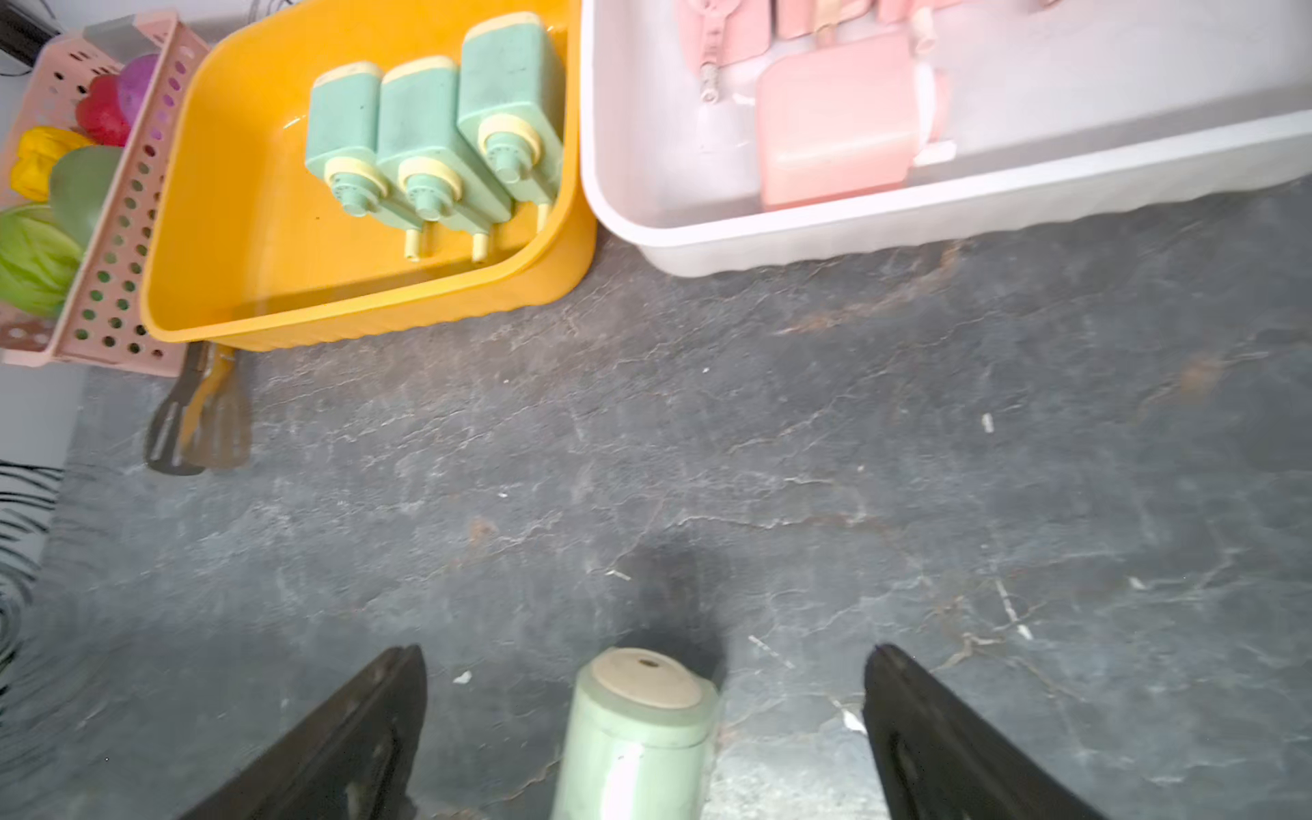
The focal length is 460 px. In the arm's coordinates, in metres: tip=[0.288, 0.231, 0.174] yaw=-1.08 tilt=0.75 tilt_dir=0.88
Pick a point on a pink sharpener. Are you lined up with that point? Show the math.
Pink sharpener: at (849, 104)
Where the gripper would land if it went straight down: (745, 578)
Error right in the picture ~ 0.062 m
Error up in the picture ~ 0.190 m
Picture right, in the arm's axes = (cos(yaw), sin(yaw)) = (cos(-1.08), sin(-1.08)) = (0.471, -0.882)
Picture up, in the arm's axes = (-sin(yaw), cos(yaw)) = (0.882, 0.471)
Move = error right * picture right + error up * picture up = 0.062 * (0.471, -0.882) + 0.190 * (0.882, 0.471) = (0.197, 0.035) m
Target = tip + move = (0.288, 0.231) + (0.197, 0.035) = (0.485, 0.266) m
Distance to move = sqrt(0.197**2 + 0.035**2) = 0.200 m
Lined up (within 0.02 m)? 0.200 >= 0.02, so no
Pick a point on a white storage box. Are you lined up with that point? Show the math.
White storage box: at (1123, 104)
Where the gripper would land if it went straight down: (745, 578)
Error right in the picture ~ 0.199 m
Error up in the picture ~ 0.224 m
Picture right, in the arm's axes = (cos(yaw), sin(yaw)) = (cos(-1.08), sin(-1.08)) = (0.471, -0.882)
Picture up, in the arm's axes = (-sin(yaw), cos(yaw)) = (0.882, 0.471)
Move = error right * picture right + error up * picture up = 0.199 * (0.471, -0.882) + 0.224 * (0.882, 0.471) = (0.291, -0.070) m
Target = tip + move = (0.288, 0.231) + (0.291, -0.070) = (0.579, 0.161) m
Distance to move = sqrt(0.291**2 + (-0.070)**2) = 0.299 m
Lined up (within 0.02 m)? 0.299 >= 0.02, so no
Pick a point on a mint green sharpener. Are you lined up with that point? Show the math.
Mint green sharpener: at (430, 163)
Where the gripper would land if it went straight down: (745, 578)
Error right in the picture ~ -0.163 m
Error up in the picture ~ 0.217 m
Picture right, in the arm's axes = (cos(yaw), sin(yaw)) = (cos(-1.08), sin(-1.08)) = (0.471, -0.882)
Picture up, in the arm's axes = (-sin(yaw), cos(yaw)) = (0.882, 0.471)
Move = error right * picture right + error up * picture up = -0.163 * (0.471, -0.882) + 0.217 * (0.882, 0.471) = (0.115, 0.246) m
Target = tip + move = (0.288, 0.231) + (0.115, 0.246) = (0.403, 0.477) m
Distance to move = sqrt(0.115**2 + 0.246**2) = 0.272 m
Lined up (within 0.02 m)? 0.272 >= 0.02, so no
